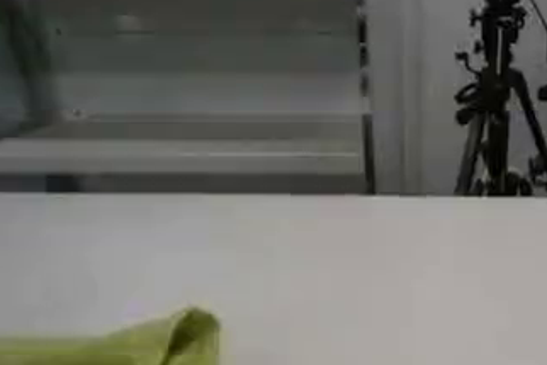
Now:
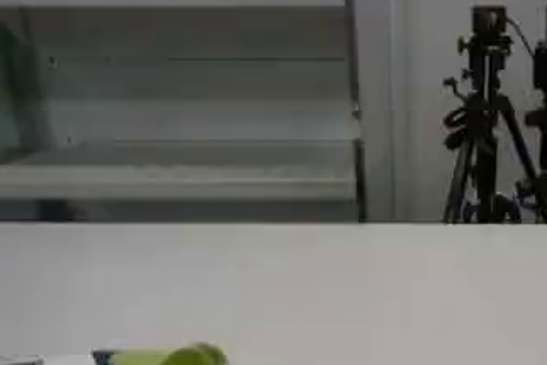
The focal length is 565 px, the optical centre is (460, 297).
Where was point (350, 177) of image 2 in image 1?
[359, 152]
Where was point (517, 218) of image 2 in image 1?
[528, 193]
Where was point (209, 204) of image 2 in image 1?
[218, 180]
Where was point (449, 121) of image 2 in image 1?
[460, 96]
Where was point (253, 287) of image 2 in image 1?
[257, 260]
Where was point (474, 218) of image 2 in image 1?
[485, 193]
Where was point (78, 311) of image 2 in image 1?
[80, 282]
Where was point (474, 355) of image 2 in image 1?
[482, 330]
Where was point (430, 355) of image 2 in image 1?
[436, 330]
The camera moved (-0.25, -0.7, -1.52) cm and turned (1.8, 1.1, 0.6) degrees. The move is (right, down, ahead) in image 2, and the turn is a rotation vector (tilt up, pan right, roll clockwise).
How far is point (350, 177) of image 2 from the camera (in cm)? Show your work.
In image 1: (359, 152)
Lens distortion: small
Corrected for the turn = (359, 152) rotated by (-1.8, -1.1, -0.6) degrees = (347, 171)
Disparity in y = 171 - 177 = -6 px, too small to triangulate
Depth: about 114.9 cm
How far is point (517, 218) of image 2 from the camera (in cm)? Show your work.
In image 1: (528, 193)
Lens distortion: small
Corrected for the turn = (528, 193) rotated by (-1.8, -1.1, -0.6) degrees = (516, 211)
Disparity in y = 211 - 218 = -7 px, too small to triangulate
Depth: about 126.4 cm
